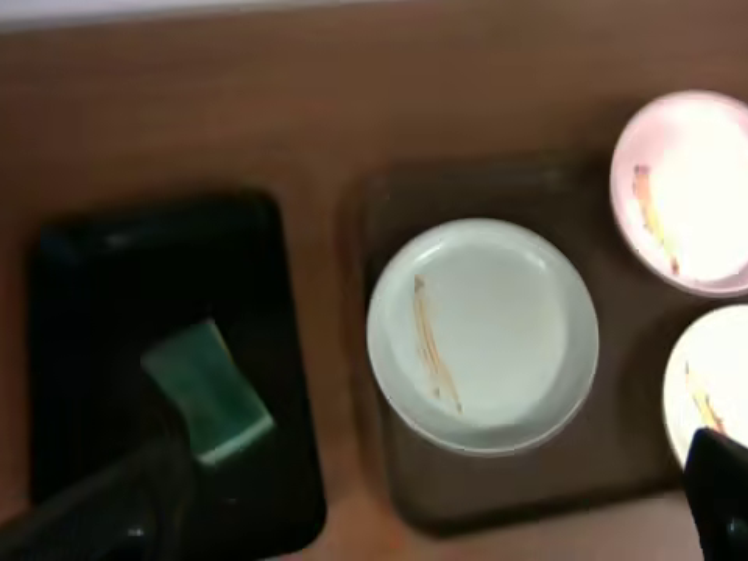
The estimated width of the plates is 0.191 m.
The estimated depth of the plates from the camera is 0.430 m.
